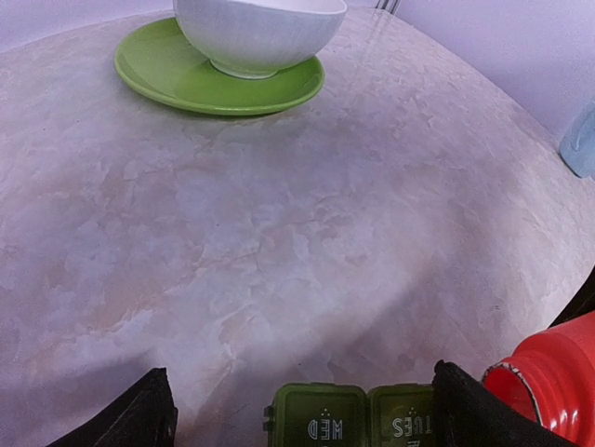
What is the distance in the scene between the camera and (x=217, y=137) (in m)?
0.18

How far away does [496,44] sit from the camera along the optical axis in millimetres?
470

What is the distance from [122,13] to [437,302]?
39.6cm

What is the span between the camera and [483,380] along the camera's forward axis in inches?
3.58

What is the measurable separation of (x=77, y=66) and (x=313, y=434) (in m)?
0.27

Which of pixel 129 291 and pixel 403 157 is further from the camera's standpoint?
pixel 403 157

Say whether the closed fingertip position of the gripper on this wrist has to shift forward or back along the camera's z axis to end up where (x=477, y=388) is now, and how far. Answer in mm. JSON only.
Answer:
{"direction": "back", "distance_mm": 23}

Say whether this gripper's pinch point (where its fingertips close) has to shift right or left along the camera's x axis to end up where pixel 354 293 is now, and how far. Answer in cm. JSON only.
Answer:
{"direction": "right", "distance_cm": 2.4}

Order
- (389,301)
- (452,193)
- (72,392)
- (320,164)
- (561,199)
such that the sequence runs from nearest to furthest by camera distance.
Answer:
(72,392)
(389,301)
(320,164)
(452,193)
(561,199)

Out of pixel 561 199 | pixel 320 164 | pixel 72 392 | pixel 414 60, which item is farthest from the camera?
pixel 414 60

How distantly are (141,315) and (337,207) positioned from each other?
0.353ft

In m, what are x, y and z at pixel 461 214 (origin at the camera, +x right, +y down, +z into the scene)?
(0.108, -0.006, 0.199)

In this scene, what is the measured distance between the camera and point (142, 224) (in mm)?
132

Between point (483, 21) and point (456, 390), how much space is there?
25.60 inches

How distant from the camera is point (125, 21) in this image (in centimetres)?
24.4

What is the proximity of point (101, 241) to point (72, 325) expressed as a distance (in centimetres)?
3.8

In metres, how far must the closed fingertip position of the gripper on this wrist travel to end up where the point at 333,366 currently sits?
0.03

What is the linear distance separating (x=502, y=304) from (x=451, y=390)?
0.11m

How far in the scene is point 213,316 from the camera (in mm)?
119

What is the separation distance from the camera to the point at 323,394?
89mm

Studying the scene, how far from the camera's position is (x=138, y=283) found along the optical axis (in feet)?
0.38

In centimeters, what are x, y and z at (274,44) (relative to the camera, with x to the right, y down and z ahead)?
(-1.4, -10.3, 17.0)

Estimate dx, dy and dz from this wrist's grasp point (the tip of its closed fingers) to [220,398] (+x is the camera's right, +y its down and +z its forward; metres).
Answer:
(-0.028, 0.009, 0.007)

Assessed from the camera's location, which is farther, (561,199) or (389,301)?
(561,199)

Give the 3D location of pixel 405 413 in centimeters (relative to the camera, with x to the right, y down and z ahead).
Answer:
(3.4, 6.0, 8.9)

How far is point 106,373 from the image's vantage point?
0.305 ft

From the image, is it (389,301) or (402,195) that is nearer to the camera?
(389,301)
